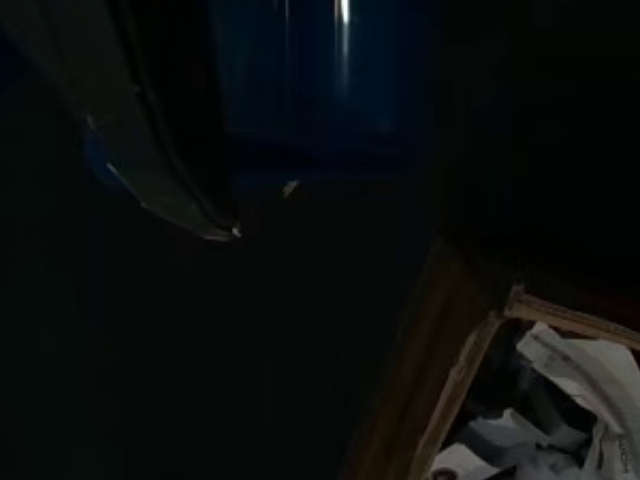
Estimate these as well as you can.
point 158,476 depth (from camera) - 642 mm
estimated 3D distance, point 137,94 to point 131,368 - 538 mm
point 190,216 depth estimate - 99 mm
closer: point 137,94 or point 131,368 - point 137,94
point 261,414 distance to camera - 622 mm
